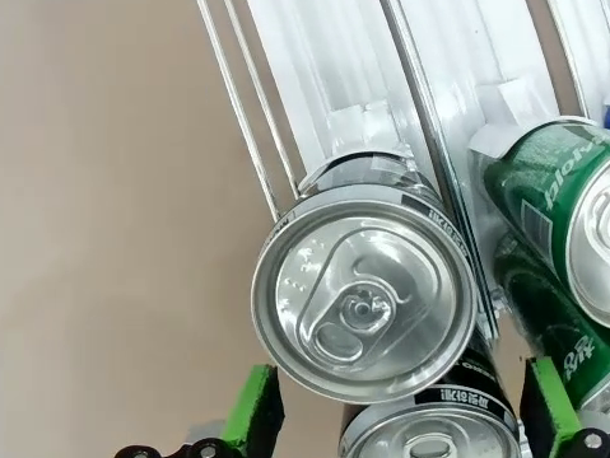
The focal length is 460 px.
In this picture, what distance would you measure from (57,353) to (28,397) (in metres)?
0.080

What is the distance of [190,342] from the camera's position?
29.3 cm

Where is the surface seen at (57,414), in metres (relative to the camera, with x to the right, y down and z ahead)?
(-0.218, 0.161, 0.342)

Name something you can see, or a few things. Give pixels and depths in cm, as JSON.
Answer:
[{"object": "counter", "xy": [77, 177], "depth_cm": 27.4}, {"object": "rack", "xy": [306, 75], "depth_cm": 22.7}]

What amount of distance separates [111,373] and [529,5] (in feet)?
1.185

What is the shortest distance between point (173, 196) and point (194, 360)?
0.112 m

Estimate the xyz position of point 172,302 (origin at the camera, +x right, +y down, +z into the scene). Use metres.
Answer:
(-0.085, 0.047, 0.286)

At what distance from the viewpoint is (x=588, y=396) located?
10.9 centimetres

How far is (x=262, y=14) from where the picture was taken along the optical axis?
0.221 m

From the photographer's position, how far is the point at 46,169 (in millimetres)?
276

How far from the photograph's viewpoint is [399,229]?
0.336 feet

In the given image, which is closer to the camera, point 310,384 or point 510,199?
point 310,384

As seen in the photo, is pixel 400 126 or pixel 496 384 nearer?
pixel 496 384

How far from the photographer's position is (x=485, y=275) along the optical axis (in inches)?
9.39

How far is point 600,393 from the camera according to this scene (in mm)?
107

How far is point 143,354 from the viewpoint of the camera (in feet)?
0.994

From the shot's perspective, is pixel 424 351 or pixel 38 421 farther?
pixel 38 421

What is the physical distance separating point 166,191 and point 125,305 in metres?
0.088
